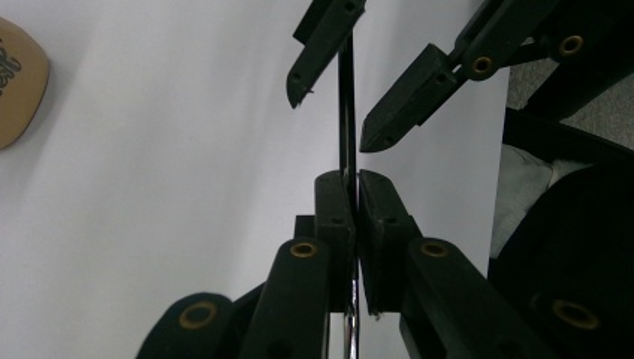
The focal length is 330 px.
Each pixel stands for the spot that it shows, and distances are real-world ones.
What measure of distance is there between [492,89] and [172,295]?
9.48 inches

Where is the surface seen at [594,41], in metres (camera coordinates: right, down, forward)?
(0.077, -0.038, 0.089)

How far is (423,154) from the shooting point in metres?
0.207

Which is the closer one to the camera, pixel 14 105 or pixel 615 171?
pixel 14 105

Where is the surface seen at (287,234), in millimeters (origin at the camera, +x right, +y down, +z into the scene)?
(-18, 33, 194)

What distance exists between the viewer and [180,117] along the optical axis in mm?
208

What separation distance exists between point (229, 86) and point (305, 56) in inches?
4.90

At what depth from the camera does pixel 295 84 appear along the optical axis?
4.41 inches

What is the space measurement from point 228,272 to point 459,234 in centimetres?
14.0

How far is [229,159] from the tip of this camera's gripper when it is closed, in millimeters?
112

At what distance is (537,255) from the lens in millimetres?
269

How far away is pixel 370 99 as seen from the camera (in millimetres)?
214

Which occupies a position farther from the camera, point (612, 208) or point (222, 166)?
point (612, 208)

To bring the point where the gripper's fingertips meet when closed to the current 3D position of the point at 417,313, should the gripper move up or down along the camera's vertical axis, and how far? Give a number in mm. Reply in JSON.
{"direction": "down", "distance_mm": 19}

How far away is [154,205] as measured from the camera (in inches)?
7.70

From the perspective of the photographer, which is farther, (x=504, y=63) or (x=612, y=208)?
(x=612, y=208)

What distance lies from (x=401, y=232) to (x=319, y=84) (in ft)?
0.553

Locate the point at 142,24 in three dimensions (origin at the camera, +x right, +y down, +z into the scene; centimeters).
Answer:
(-12.1, -10.7, 22.3)

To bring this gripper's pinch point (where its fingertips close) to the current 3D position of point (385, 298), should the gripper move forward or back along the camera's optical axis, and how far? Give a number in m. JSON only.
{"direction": "back", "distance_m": 0.043}

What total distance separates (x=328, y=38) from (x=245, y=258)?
13.7 centimetres

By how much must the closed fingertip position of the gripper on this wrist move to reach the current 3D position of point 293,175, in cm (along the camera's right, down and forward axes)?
(-2.4, -1.0, 8.8)

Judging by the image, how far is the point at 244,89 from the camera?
21.4 cm

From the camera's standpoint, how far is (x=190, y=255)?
0.623ft

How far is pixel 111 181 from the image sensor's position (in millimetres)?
198

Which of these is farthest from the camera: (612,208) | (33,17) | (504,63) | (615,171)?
(615,171)

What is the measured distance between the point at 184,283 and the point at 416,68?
0.166 metres

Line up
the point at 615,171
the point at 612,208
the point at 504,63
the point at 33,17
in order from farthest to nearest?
1. the point at 615,171
2. the point at 612,208
3. the point at 33,17
4. the point at 504,63
